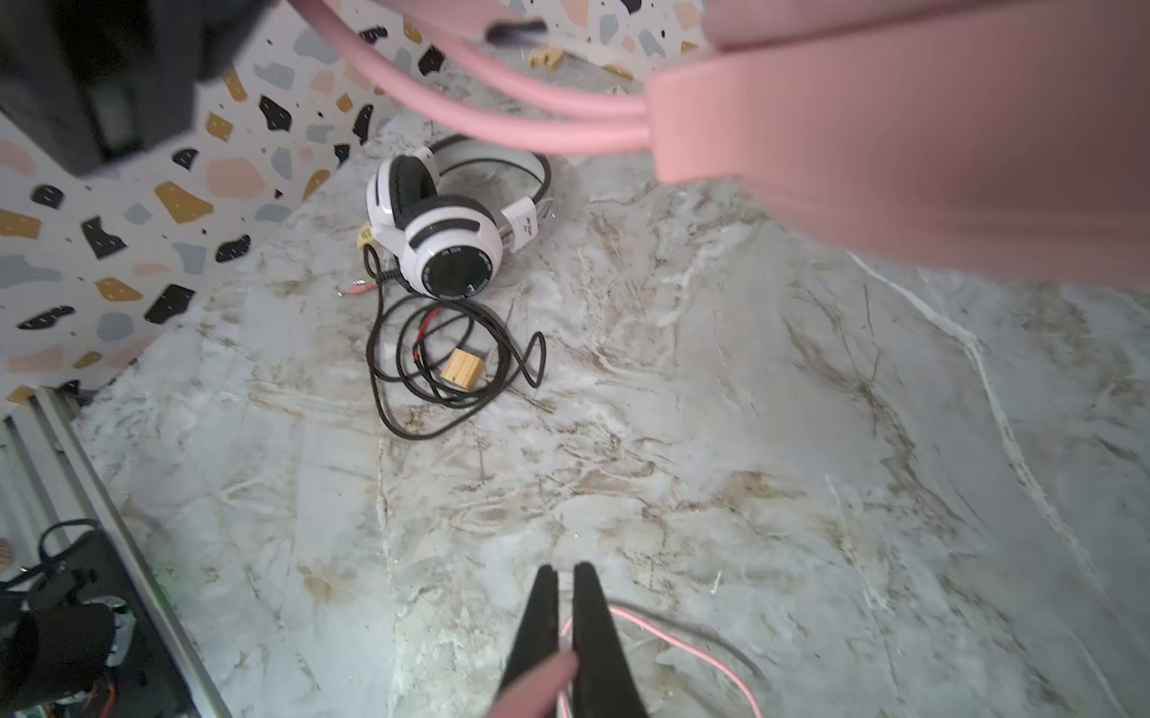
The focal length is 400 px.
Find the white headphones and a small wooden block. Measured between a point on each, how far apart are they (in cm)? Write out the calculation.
White headphones: pixel (437, 230), depth: about 35.3 cm
Small wooden block: pixel (461, 372), depth: about 38.5 cm
Difference across the image: about 11.8 cm
Depth difference = 38.5 - 35.3 = 3.2 cm
Straight-line distance = sqrt(difference across the image^2 + depth difference^2) = sqrt(11.8^2 + 3.2^2) = 12.2 cm
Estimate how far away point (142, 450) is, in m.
0.422
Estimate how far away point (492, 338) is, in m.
0.410
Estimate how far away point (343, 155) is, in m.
0.609
